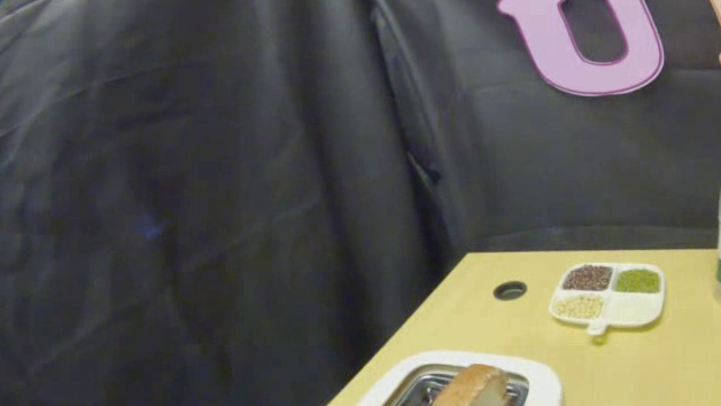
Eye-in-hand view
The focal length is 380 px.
Could you tell me how far apart pixel (240, 398) and pixel (551, 63) really are? Measure in inches. -> 38.7
Does pixel (676, 108) sit beyond the 12 inches mark from the camera? (Y/N) -> Y.
How far away does pixel (142, 156) sit from the point where this was shot? Measure in inches. -> 22.2
